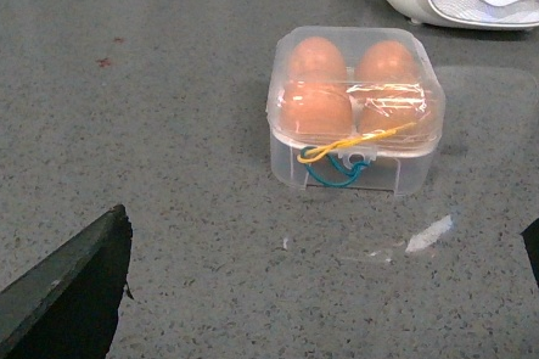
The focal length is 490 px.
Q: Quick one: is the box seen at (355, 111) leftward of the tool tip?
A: Nope.
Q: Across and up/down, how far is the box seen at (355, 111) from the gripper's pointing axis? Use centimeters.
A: 2.9 right / 5.7 down
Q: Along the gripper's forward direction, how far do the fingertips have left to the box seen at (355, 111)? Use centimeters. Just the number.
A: 15.3
